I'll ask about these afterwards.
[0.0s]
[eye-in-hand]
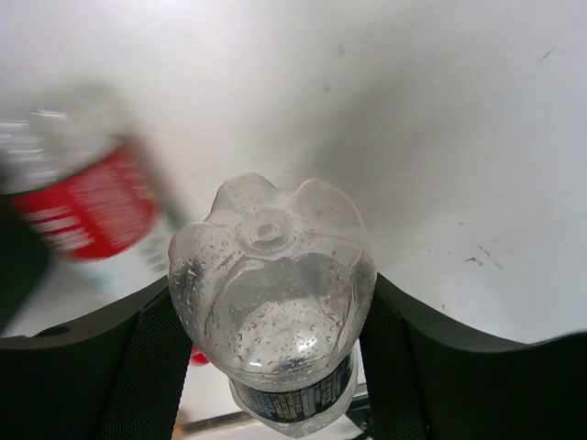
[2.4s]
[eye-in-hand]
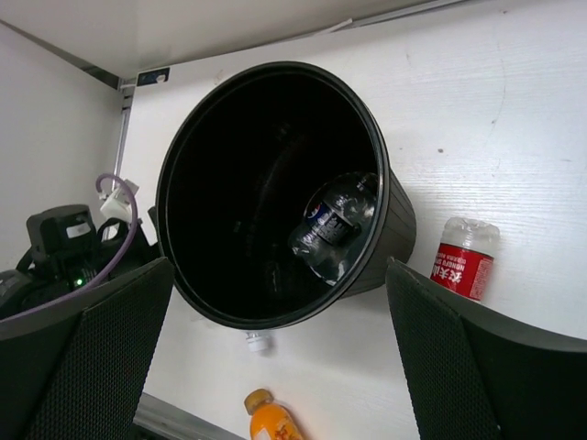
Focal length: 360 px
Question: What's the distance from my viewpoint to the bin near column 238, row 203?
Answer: 0.452 metres

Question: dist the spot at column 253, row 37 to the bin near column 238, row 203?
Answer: 0.412 metres

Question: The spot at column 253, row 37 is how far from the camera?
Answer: 0.690 metres

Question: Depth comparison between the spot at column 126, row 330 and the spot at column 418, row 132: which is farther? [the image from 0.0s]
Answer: the spot at column 418, row 132

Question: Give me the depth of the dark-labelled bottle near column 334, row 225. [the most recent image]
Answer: 0.504 metres

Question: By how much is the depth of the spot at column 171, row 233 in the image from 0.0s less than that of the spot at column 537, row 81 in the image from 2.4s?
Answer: 0.168 metres

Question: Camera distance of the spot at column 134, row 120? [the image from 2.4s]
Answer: 0.851 metres

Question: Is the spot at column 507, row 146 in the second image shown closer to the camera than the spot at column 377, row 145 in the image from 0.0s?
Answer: no

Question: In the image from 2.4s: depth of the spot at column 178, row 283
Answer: 0.338 metres

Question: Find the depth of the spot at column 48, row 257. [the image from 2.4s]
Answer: 0.435 metres

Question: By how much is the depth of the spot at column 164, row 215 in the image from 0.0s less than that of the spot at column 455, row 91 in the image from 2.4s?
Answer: 0.228 metres

